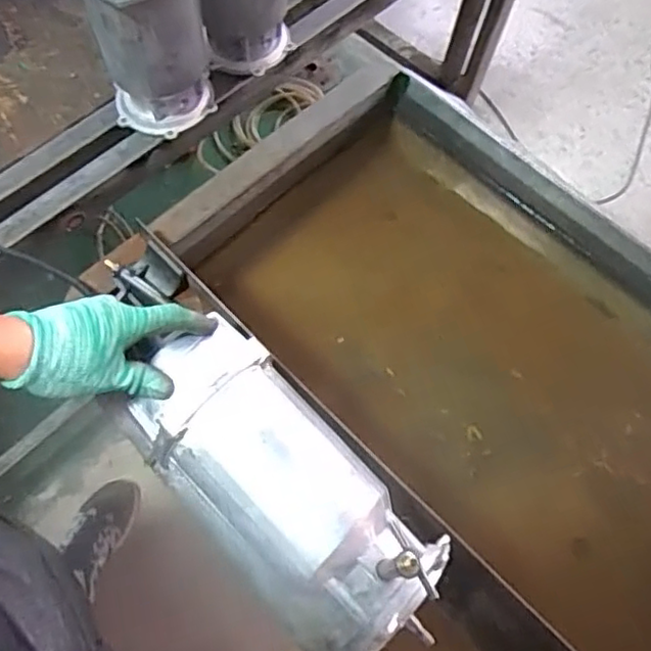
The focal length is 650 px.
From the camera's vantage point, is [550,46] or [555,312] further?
[550,46]

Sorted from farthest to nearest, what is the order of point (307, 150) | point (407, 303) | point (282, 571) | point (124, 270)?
1. point (407, 303)
2. point (307, 150)
3. point (124, 270)
4. point (282, 571)

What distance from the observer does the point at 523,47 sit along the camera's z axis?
2.002 meters

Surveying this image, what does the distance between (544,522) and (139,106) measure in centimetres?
72.5

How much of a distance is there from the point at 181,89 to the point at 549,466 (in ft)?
2.168

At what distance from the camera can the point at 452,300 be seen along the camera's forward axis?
91.4cm

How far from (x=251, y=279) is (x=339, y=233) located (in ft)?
0.482

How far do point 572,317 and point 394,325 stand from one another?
0.240 metres

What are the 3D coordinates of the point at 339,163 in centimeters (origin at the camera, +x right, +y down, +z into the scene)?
(2.1, -24.2, 94.1)

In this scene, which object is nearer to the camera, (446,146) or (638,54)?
(446,146)

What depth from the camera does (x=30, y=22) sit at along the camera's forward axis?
0.873 meters

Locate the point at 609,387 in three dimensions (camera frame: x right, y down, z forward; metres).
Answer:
(0.371, 0.077, 0.891)

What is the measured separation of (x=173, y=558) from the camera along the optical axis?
1.383 m

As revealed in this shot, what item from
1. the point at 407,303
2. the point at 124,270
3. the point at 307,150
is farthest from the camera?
the point at 407,303

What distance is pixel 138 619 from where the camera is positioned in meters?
1.341

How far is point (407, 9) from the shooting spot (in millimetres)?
1985

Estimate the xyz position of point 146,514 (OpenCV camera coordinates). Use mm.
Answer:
(-379, 392, 1412)

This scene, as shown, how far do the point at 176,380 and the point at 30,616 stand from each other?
19.9cm

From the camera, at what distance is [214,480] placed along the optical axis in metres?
0.556

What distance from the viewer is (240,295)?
2.920 feet

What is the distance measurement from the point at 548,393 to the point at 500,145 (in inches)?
13.26

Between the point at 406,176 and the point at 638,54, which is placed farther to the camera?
the point at 638,54

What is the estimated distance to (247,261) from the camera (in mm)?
902
